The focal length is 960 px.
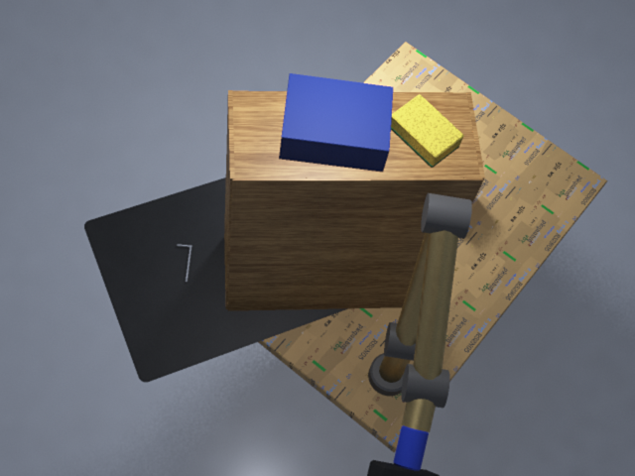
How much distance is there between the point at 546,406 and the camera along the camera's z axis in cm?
267.5

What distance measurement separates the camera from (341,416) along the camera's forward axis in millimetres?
2605

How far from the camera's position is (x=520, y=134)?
221.4 centimetres

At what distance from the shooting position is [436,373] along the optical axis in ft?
5.03

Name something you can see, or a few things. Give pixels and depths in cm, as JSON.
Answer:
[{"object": "box", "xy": [336, 123], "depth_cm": 147.8}]

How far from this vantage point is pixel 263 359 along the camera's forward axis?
265.7 cm

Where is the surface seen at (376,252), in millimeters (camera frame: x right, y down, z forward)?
(107, 26, 1742)

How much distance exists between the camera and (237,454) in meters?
2.53

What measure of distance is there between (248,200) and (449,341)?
0.62 metres

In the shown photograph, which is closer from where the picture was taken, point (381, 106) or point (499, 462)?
point (381, 106)

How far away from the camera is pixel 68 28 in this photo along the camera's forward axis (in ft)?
10.21

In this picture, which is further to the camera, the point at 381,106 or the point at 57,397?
the point at 57,397

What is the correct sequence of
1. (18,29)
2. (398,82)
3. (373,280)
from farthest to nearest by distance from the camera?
(18,29), (398,82), (373,280)

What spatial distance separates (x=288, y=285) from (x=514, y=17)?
6.086 feet

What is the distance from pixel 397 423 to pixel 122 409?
96.7 centimetres

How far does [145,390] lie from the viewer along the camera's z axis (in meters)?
2.58

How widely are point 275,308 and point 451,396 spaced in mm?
899

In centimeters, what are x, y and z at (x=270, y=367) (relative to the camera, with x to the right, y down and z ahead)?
(-13.0, 35.7, 264.9)
